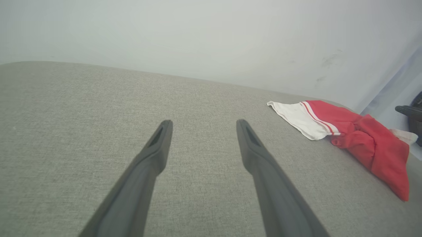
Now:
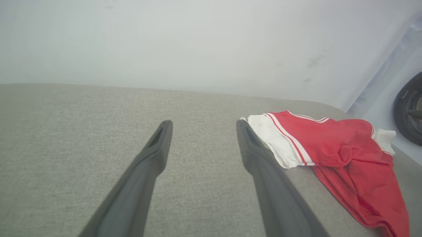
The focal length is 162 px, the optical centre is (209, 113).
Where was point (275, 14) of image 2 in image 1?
[291, 9]
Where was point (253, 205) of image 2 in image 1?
hidden
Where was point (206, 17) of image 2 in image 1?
[223, 10]
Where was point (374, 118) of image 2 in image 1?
[387, 123]
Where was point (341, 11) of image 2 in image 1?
[359, 10]
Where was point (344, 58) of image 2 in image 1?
[359, 58]
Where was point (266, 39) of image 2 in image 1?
[281, 34]
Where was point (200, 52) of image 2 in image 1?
[215, 43]
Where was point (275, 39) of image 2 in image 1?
[290, 35]
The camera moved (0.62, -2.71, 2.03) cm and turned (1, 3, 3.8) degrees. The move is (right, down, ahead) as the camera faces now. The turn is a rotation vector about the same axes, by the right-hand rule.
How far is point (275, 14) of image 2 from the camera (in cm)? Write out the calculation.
Match in image 1: (291, 9)
Lens distortion: small
With the camera's turn undone = (291, 9) rotated by (-1, -3, -3.8) degrees = (273, 11)
Parallax in y = 11 − 14 = -3 px, too small to triangulate
Depth by eye ≈ 58.2 cm
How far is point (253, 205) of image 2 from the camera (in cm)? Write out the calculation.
Match in image 1: hidden, so can't triangulate
Depth by eye ≈ 20.1 cm
